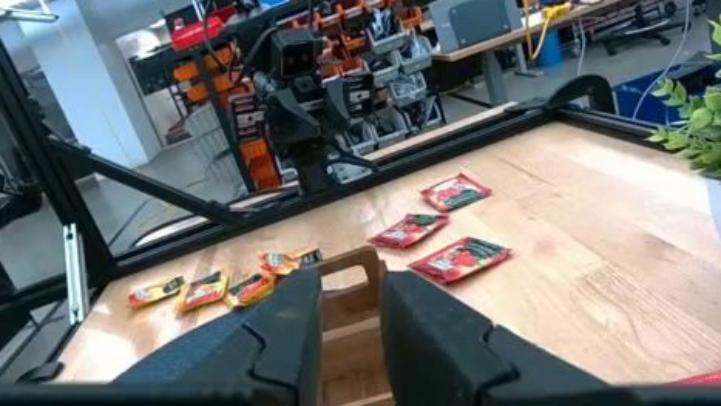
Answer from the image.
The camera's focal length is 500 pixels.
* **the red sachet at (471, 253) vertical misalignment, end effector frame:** down 16 cm
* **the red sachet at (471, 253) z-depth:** 47 cm
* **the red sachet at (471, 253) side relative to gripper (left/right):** right
